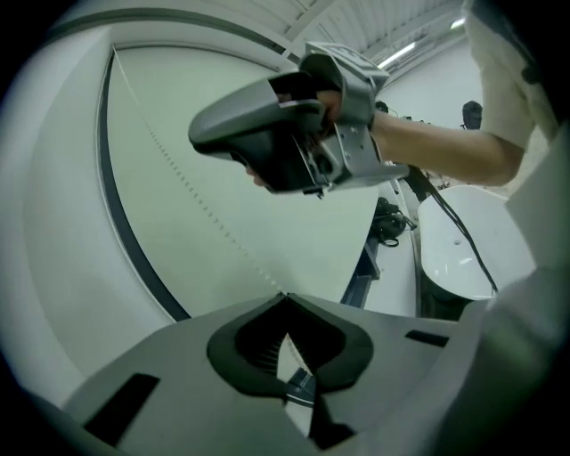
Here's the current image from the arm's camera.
By my estimate, the spot at (207,143) is 11 centimeters from the camera.
By my estimate, the spot at (383,224) is 95 centimeters from the camera.
By my estimate, the spot at (402,297) is 54 centimeters from the camera.
By my estimate, the spot at (375,264) is 73 centimeters from the camera.
By my estimate, the spot at (382,187) is 106 centimeters from the camera.
By my estimate, the spot at (408,259) is 69 centimeters from the camera.
In this image, the depth of the spot at (370,282) is roughly 74 centimeters.
Taking depth into account, the spot at (402,297) and the spot at (375,264) are 26 centimeters apart.
